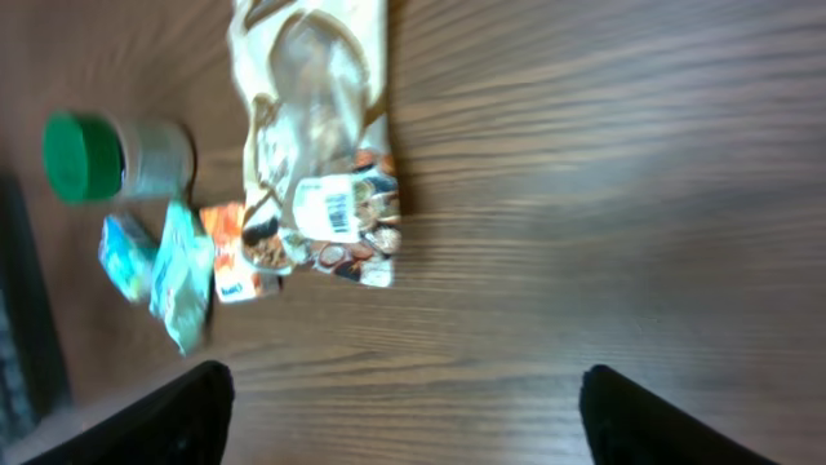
(1) Using screen coordinates where y increases downward, is the dy needed to move a cursor from the packet at (241, 284) to the snack pouch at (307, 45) positive or negative?
Solution: Negative.
(2) With sorted(objs, key=lambda o: o.x), would the packet at (241, 284) appear before or after a detection at the image's centre column?
Solution: Before.
